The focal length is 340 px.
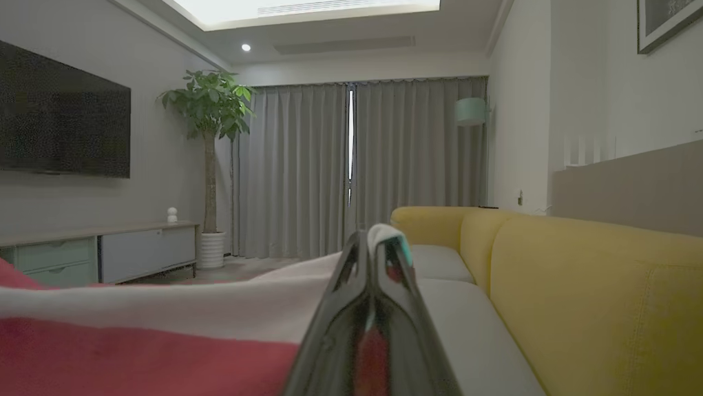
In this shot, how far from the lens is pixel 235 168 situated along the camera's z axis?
4.134m

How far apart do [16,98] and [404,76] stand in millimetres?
3101

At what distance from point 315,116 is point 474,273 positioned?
276.8cm

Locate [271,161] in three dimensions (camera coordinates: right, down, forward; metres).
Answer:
(-0.928, -0.423, 4.048)

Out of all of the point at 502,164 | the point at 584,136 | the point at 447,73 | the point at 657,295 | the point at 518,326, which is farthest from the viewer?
the point at 447,73

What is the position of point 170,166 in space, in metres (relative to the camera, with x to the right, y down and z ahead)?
(-1.650, -0.287, 3.190)

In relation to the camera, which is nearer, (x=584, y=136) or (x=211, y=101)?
(x=584, y=136)

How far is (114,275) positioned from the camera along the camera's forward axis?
7.332ft

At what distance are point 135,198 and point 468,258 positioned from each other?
2.619 m

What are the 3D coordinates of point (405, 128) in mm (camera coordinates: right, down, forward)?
(599, -759, 3724)

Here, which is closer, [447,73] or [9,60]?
[9,60]

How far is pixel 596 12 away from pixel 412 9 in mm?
1589

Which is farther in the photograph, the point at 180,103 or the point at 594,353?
the point at 180,103

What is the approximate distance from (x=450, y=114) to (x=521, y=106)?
4.702 feet

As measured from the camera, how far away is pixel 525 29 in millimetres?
2155

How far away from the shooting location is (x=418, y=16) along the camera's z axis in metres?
3.002

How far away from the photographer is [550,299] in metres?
0.758

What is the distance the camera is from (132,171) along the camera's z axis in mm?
2803

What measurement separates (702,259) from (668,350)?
0.491ft

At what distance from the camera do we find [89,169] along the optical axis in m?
2.367

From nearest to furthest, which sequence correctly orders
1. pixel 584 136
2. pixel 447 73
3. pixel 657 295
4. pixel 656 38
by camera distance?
pixel 657 295 < pixel 656 38 < pixel 584 136 < pixel 447 73

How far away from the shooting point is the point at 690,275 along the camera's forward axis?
455 mm

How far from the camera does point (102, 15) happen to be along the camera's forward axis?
101.30 inches
